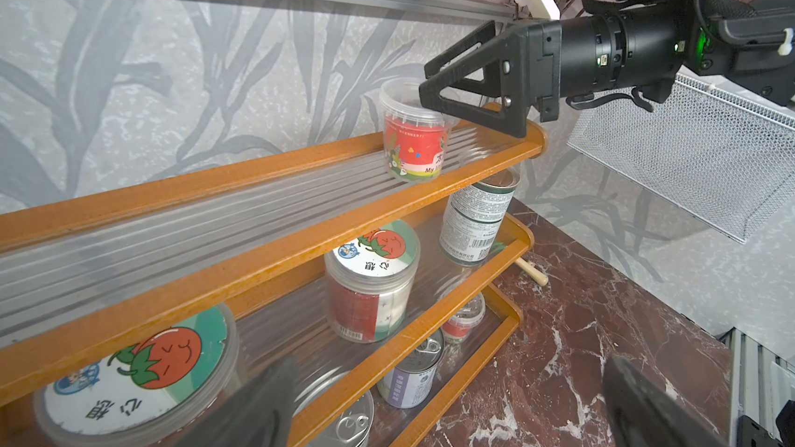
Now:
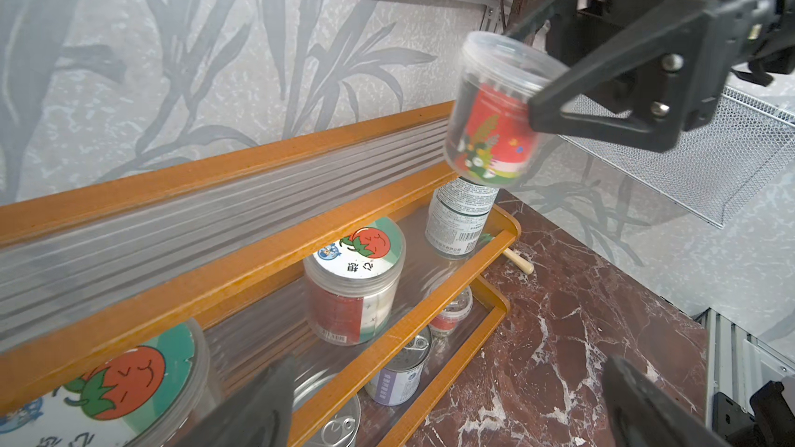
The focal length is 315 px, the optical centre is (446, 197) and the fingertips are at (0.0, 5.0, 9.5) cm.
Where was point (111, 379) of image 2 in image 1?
[156, 354]
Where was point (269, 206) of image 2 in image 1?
[296, 205]
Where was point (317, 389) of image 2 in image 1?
[332, 383]
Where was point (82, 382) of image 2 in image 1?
[132, 355]
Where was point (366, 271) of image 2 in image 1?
[382, 270]
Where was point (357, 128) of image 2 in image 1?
[377, 137]
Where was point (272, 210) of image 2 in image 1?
[296, 210]
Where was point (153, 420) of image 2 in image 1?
[191, 392]
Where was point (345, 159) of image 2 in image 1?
[365, 165]
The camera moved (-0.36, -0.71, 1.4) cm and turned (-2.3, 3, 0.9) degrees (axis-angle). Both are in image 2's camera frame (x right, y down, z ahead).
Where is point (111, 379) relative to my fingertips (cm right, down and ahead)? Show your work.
Same point in image 1: (156, 354)
Lens distortion: small
Without the rotation = (156, 354) rotated by (2.3, -3, -0.9) degrees = (133, 351)
Disparity in y = 351 - 379 = -28 px
Pixels from centre = 351 - 197 = 154 px
Depth = (focal length * move down - pixels from centre * move ahead) / disparity = (315 * (-0.71) - 154 * 1.4) / (-28) = (-223.65 - 215.6) / (-28) = -439.25 / (-28) = 15.7 cm
Right of the camera: about -16.8 cm
Down from the camera: about 8.5 cm
Offset = (right, down, depth) - fingertips = (-16.8, 8.5, 15.7) - (0.0, 5.0, 9.5) = (-16.8, 3.5, 6.2) cm
Between the fingers? no
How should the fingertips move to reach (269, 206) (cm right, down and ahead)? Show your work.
Same point in image 1: (296, 205)
Lens distortion: small
Without the rotation = (296, 205) rotated by (2.3, -3, -0.9) degrees = (275, 195)
Disparity in y = 195 - 206 = -11 px
Pixels from centre = 195 - 197 = -2 px
Depth = (focal length * move down - pixels from centre * move ahead) / disparity = (315 * (-0.71) - (-2) * 1.4) / (-11) = (-223.65 - (-2.8)) / (-11) = -220.85 / (-11) = 20.1 cm
Right of the camera = (x - centre x) * depth / focal length = (269 - 446) * 20.1 / 315 = -11.3 cm
Down from the camera = (y - centre y) * depth / focal length = (206 - 197) * 20.1 / 315 = 0.6 cm
Offset = (right, down, depth) - fingertips = (-11.3, 0.6, 20.1) - (0.0, 5.0, 9.5) = (-11.3, -4.4, 10.6) cm
Between the fingers? no
